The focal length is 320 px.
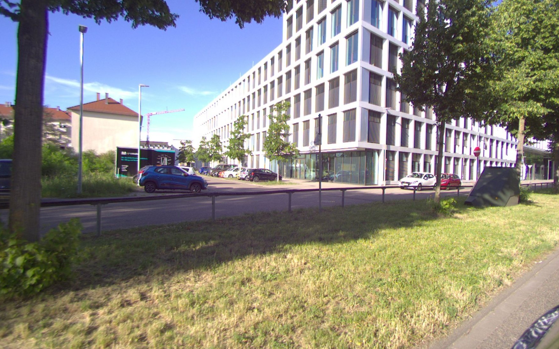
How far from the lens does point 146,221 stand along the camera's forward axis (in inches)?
320

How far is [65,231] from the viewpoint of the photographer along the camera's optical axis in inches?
243

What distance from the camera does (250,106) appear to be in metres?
53.9

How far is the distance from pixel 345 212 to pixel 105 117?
234 feet

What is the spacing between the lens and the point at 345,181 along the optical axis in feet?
103

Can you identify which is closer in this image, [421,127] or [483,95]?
[483,95]

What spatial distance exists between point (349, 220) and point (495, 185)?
888 centimetres

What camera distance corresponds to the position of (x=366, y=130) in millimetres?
28148

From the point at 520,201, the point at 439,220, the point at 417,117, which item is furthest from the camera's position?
the point at 417,117

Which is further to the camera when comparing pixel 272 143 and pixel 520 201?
pixel 272 143

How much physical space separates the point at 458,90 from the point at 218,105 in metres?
70.7

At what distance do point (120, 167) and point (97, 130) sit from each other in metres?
51.6

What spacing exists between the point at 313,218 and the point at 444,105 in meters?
5.55

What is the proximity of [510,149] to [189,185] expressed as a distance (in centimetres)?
5956

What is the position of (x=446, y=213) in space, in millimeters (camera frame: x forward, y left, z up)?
(9513, -5068, -1127)

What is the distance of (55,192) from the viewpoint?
14219 mm

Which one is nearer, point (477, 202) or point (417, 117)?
point (477, 202)

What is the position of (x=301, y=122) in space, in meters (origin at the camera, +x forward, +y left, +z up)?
(37.04, -2.67, 5.86)

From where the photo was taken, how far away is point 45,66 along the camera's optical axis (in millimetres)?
3594

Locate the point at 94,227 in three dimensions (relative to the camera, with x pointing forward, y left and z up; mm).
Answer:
(6472, 3744, -1039)

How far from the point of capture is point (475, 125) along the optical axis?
45180 mm

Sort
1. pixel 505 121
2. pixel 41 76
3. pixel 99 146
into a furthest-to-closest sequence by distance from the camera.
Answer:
pixel 99 146 → pixel 505 121 → pixel 41 76

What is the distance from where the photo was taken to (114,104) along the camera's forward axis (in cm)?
7085
